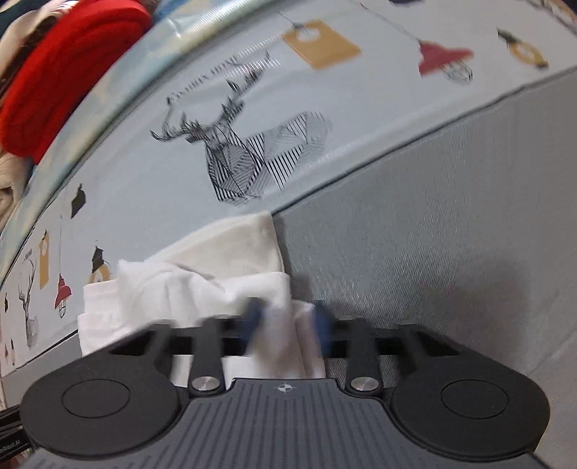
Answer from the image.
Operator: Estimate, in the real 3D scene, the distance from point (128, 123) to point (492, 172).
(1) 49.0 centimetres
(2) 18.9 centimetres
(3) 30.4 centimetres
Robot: (1)
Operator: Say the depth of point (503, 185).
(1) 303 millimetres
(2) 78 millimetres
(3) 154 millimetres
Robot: (3)
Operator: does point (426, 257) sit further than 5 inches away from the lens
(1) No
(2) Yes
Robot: (2)
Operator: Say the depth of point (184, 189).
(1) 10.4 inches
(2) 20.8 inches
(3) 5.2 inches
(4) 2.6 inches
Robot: (1)
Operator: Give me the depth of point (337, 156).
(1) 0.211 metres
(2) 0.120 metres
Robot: (1)
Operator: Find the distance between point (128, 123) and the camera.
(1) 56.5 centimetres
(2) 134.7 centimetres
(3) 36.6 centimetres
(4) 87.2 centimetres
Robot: (3)
